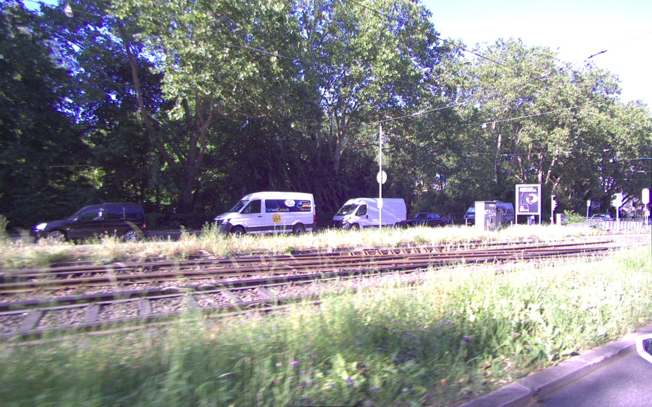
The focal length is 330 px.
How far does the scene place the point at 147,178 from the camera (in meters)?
19.9

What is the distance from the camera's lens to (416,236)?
14.7 m

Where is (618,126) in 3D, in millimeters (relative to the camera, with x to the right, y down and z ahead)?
(33924, -8998, 39088)

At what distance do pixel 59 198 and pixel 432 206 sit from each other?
114 feet

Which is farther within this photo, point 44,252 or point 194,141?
point 194,141

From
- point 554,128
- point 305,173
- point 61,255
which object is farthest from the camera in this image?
point 554,128

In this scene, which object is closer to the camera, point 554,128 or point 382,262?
point 382,262

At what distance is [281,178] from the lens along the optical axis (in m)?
26.2

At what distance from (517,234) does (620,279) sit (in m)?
14.1

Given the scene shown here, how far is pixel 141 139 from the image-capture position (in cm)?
2148

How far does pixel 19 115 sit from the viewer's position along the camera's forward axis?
56.5 feet

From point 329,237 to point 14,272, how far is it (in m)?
9.23

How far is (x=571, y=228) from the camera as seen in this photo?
76.0 ft

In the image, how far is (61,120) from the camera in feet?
70.9

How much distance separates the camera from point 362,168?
104ft

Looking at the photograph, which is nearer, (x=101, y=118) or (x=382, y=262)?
(x=382, y=262)

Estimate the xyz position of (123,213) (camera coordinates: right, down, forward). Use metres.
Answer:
(-9.22, 0.34, 15.04)

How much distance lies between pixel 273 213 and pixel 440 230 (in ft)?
29.2

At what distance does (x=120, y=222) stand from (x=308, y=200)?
9.74 metres

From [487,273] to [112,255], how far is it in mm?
8873

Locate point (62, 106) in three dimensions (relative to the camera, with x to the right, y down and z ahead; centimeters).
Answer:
(-1521, -547, 1916)

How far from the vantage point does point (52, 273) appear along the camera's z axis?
7204mm

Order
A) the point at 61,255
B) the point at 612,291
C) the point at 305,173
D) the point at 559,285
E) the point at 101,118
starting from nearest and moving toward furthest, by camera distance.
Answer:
the point at 612,291
the point at 559,285
the point at 61,255
the point at 101,118
the point at 305,173
